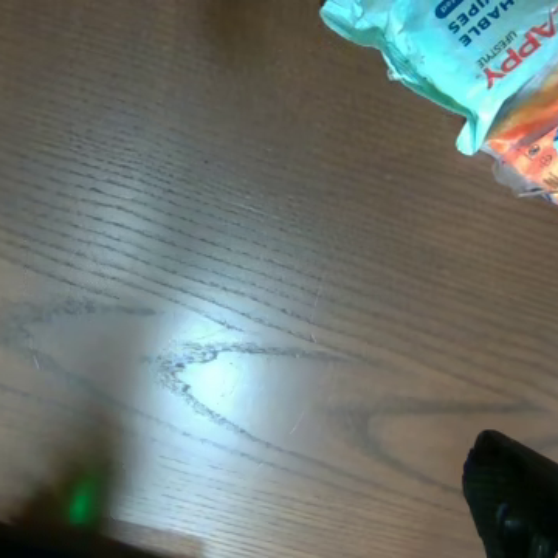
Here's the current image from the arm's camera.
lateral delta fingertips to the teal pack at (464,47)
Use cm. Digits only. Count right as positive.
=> +8.3
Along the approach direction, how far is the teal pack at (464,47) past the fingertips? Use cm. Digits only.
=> 11.9
